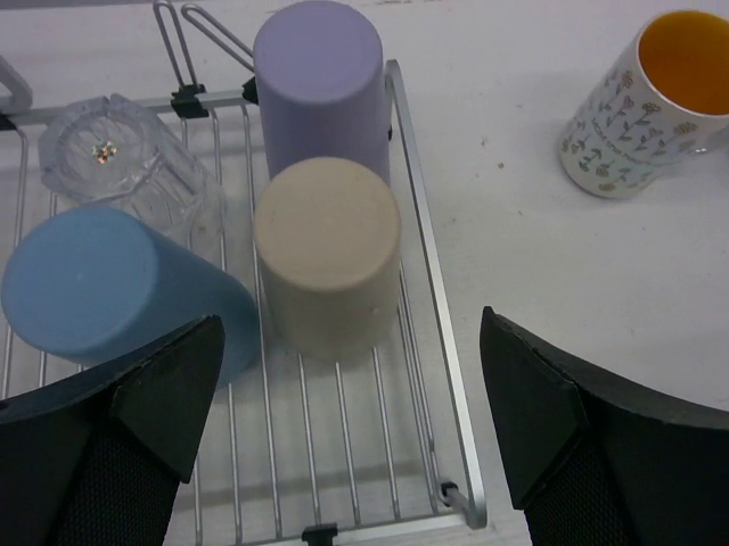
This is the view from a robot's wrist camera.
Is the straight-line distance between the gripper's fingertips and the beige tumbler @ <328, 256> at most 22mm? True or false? false
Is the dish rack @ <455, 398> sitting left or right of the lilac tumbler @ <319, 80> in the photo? right
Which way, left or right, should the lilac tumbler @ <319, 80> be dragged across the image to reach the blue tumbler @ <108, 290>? left
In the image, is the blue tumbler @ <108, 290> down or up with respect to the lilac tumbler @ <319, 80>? down
